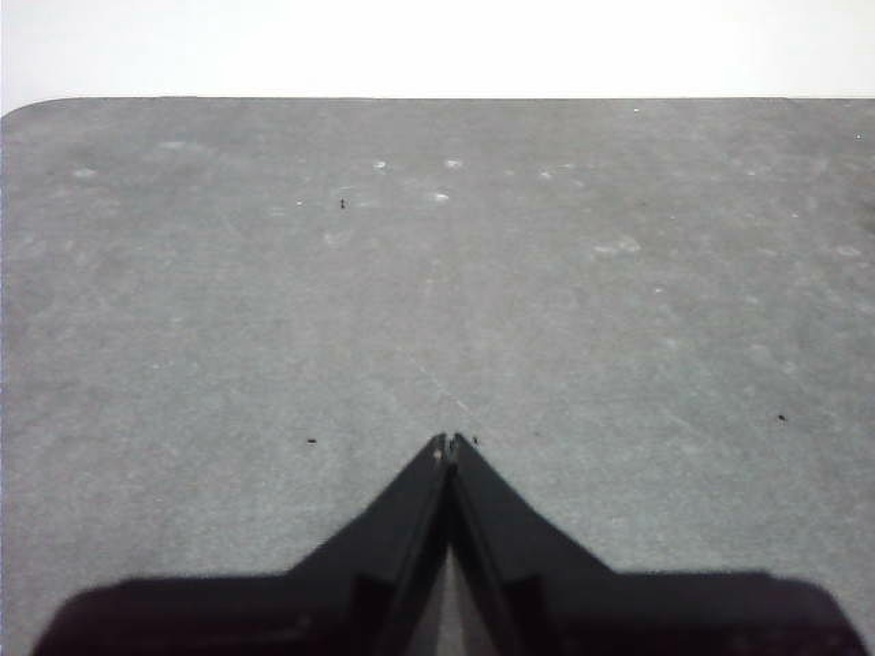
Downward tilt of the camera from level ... 36°
